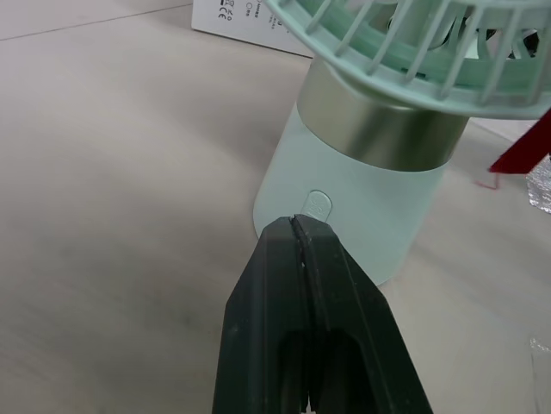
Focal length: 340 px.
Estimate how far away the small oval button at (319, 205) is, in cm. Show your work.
Real size ≈ 1.1 cm
Opposite edges: (305, 199), (330, 210)
Size in pixels = √((330 - 305)² + (210 - 199)²) = 27 px
Depth = focal length × real size / size in pixels = 340 × 1.1 / 27 = 13.9 cm
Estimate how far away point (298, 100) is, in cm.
13.4
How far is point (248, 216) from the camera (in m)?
0.163
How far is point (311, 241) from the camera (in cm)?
7.3
